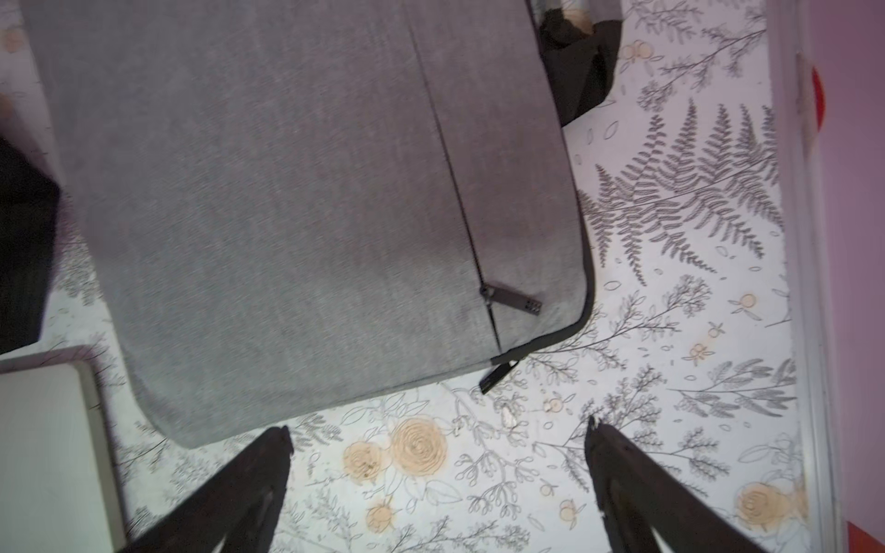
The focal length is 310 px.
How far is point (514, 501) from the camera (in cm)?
21.4
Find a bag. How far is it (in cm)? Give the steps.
Pixel: (315, 158)
Edge pixels: (82, 231), (553, 104)
Size in pixels = sqrt((553 - 82)^2 + (231 - 104)^2) = 488 px
Physical size: about 29.0 cm
Depth = focal length * physical size / size in pixels = 310 * 29.0 / 488 = 18.4 cm
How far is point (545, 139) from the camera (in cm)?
17.4
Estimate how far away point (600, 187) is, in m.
0.20
